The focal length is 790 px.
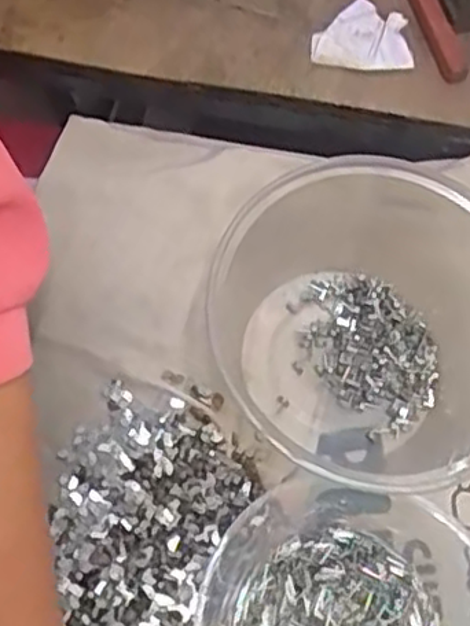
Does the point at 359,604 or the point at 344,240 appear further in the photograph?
the point at 344,240

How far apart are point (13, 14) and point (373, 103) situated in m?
0.203

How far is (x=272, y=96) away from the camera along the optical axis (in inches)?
16.38

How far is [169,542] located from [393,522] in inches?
4.12

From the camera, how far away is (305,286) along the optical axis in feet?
1.348

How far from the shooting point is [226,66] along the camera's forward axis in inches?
16.31

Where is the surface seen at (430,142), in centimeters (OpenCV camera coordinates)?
(10.7, -9.3, 42.4)

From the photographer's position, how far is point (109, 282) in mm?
400

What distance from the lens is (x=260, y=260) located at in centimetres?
41.1

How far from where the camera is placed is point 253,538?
36.0 centimetres

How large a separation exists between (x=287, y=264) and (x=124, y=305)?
88 mm

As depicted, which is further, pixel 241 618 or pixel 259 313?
pixel 259 313

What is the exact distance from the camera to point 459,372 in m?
0.389

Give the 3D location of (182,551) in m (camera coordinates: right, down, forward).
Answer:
(-0.023, 0.103, 0.353)

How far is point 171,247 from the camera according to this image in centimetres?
40.5

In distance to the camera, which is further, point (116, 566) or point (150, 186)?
point (150, 186)

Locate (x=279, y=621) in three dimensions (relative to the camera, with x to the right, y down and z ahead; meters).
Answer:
(0.019, 0.128, 0.343)

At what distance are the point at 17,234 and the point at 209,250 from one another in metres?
0.121

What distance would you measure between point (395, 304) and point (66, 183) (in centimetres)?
18.5

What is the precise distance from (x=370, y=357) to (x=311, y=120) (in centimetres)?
13.6

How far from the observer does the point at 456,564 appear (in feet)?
1.218
